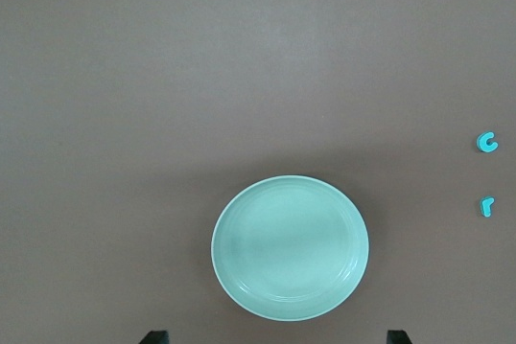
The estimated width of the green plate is 19.6cm.
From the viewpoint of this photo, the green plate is 48.6cm away.
